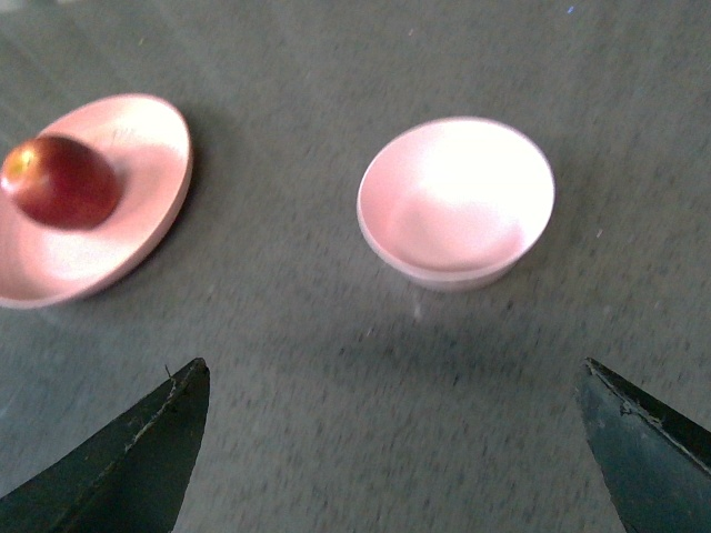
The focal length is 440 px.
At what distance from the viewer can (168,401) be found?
0.082 metres

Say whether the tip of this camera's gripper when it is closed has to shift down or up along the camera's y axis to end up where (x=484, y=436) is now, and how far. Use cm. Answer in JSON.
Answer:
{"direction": "down", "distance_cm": 6.9}

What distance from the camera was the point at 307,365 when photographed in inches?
11.28

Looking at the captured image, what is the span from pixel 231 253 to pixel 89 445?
279mm

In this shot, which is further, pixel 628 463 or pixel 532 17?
pixel 532 17

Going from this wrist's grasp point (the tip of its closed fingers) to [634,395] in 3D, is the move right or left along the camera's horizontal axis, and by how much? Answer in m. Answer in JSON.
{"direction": "right", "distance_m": 0.046}

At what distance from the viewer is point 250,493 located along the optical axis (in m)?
0.257

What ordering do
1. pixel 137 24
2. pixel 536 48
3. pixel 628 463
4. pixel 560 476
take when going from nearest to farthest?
pixel 628 463 < pixel 560 476 < pixel 536 48 < pixel 137 24

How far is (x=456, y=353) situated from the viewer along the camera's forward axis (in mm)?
269

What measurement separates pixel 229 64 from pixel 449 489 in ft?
1.458

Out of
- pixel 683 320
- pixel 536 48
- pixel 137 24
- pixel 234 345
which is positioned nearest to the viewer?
pixel 683 320

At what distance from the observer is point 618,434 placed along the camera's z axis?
0.086 m

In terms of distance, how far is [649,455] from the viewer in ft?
0.257

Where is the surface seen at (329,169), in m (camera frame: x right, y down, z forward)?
(-0.022, -0.083, 0.360)

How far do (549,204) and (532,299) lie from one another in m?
0.059

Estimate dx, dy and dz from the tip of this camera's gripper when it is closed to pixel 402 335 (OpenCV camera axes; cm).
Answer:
(2.2, 1.8, 18.2)

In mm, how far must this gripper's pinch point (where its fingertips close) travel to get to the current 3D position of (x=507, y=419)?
175

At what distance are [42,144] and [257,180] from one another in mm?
166

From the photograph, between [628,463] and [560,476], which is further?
[560,476]

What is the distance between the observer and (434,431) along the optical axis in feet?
0.825

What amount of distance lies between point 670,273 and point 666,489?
0.768 ft

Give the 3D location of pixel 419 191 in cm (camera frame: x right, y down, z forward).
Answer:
(4.6, -5.8, 32.1)

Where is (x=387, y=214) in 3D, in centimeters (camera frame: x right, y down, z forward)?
(2.2, -4.0, 31.0)

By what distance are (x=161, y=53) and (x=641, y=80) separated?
0.484 metres

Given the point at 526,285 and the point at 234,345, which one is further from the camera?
the point at 234,345

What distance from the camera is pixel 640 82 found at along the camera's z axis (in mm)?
333

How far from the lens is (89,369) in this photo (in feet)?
1.056
